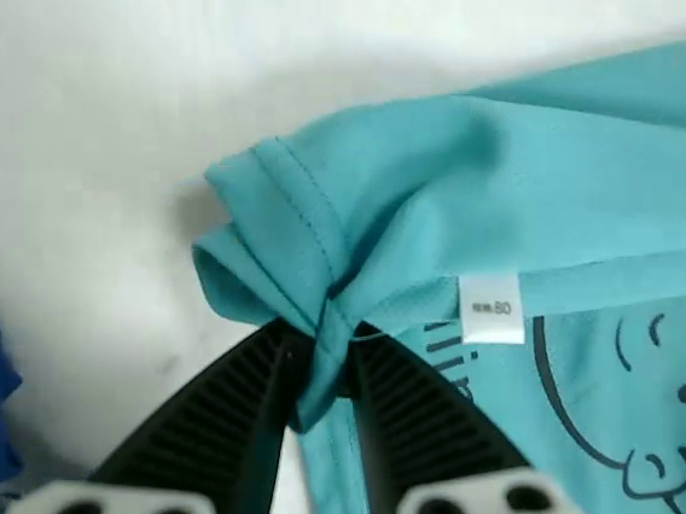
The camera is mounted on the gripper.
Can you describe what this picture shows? A black-fingered gripper pinches a folded part of a teal garment with a small white tag and a dark line drawing, lying on a pale surface.
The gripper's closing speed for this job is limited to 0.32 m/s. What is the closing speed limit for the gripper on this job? The gripper's closing speed is limited to 0.32 m/s.
Compare the surface at (207, 465) with the teal shirt at (547, 188): which one is closer to the camera? the surface at (207, 465)
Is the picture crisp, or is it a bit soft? It is a bit soft, with fine details such as the small print looking blurry.
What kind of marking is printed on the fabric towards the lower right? A dark cartoon-style line drawing
